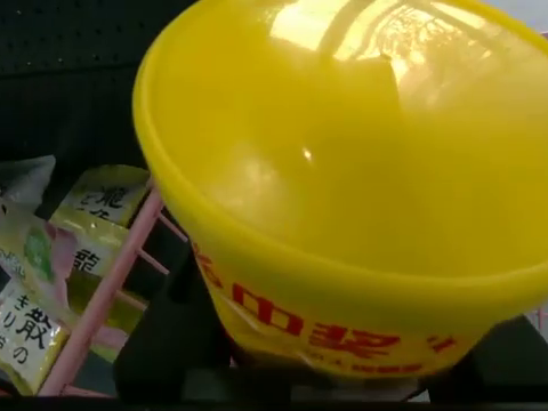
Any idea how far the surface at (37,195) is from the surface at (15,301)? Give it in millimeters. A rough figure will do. 191mm
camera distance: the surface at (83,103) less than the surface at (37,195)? yes
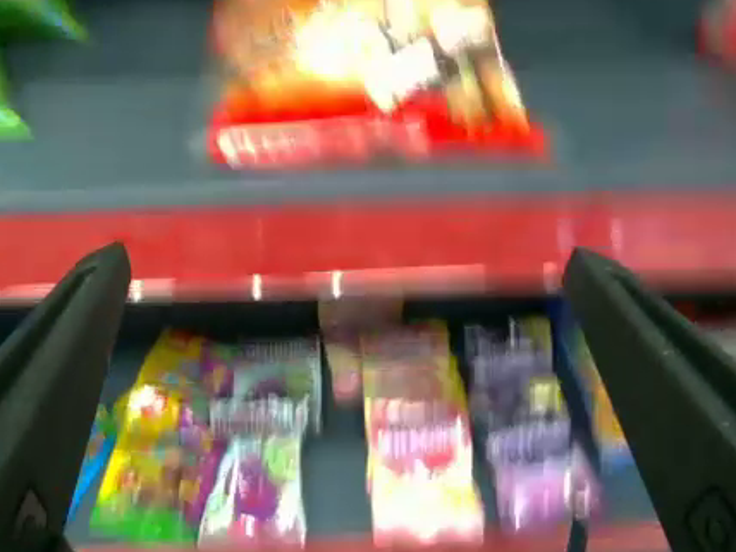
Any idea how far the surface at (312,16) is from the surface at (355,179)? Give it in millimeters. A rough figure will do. 86mm
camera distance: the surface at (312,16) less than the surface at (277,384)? yes
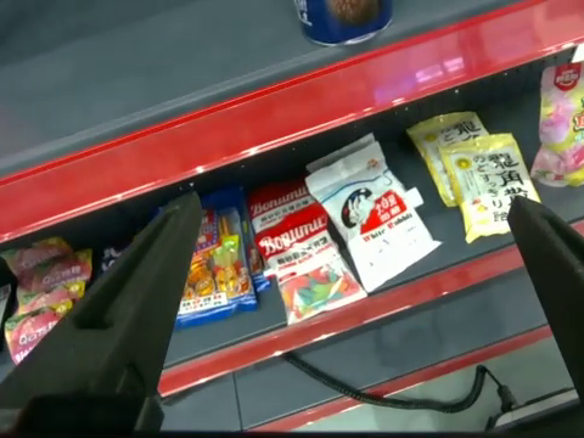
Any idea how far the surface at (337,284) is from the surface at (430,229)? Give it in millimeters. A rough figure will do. 177mm
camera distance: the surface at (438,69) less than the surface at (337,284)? yes
